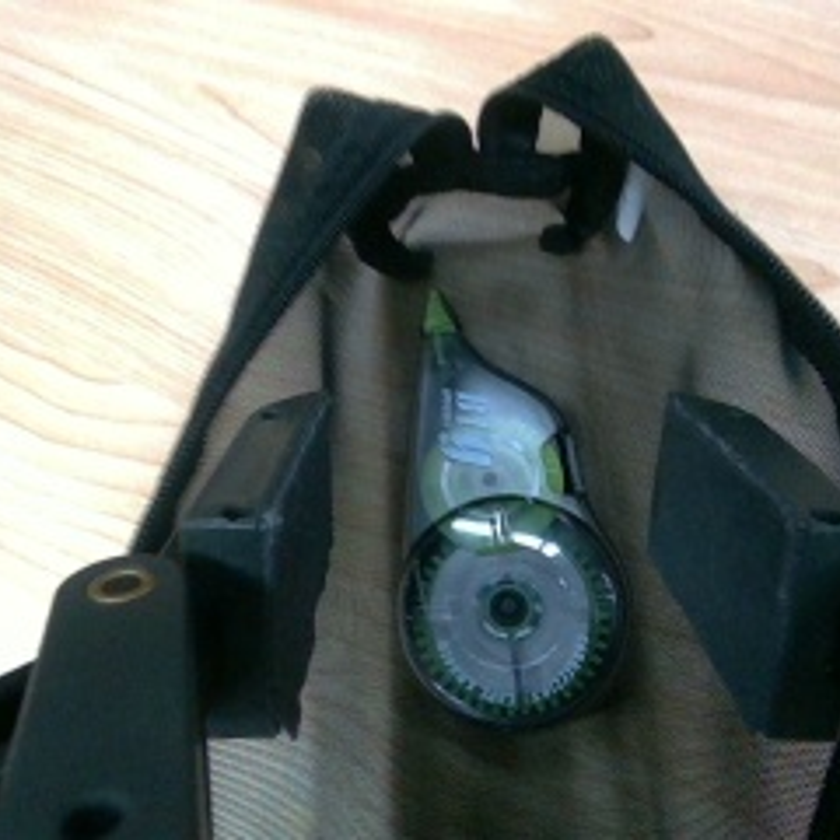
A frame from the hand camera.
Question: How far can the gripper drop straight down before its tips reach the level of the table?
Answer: About 6.6 cm

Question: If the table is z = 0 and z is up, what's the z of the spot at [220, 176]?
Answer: About 0.0 cm

